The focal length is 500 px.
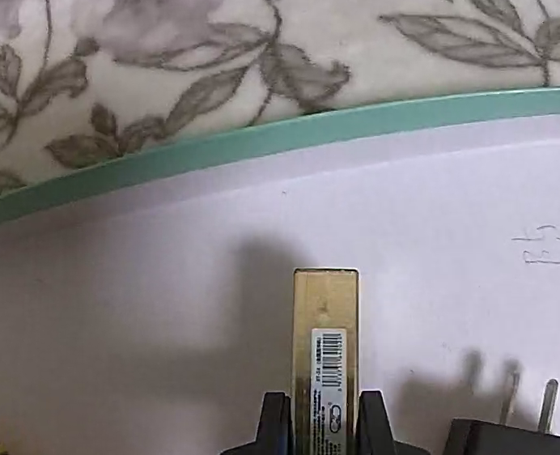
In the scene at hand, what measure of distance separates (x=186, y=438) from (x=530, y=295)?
11.5 centimetres

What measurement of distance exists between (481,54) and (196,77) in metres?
0.107

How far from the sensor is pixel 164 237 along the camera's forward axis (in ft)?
0.524

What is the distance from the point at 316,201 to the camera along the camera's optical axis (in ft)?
0.513

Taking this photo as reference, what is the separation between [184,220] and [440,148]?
0.086 meters

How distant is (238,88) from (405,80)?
60 mm

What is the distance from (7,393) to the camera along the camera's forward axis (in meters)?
0.151

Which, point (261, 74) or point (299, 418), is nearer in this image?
point (299, 418)

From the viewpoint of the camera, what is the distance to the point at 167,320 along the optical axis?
0.151 m

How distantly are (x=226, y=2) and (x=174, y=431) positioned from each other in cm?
16.3

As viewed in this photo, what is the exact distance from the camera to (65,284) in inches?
6.30

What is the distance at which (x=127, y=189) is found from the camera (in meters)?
0.151

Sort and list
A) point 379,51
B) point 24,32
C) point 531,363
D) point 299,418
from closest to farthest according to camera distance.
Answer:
point 299,418 → point 531,363 → point 379,51 → point 24,32

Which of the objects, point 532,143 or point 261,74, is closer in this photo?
point 532,143

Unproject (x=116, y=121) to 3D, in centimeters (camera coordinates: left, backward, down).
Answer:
(6.2, -18.0, -4.1)

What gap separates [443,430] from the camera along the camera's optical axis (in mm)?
130

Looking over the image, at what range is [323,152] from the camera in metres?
0.149

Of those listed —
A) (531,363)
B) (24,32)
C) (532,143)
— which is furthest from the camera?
(24,32)

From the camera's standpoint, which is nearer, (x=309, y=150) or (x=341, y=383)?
(x=341, y=383)

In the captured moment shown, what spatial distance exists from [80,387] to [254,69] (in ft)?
0.417

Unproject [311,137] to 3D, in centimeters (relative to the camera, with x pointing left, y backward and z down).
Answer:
(-0.9, -14.0, -2.6)

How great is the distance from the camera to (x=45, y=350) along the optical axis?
0.154 meters

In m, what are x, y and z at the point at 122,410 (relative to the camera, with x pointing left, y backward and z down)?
(0.051, -0.144, 0.056)
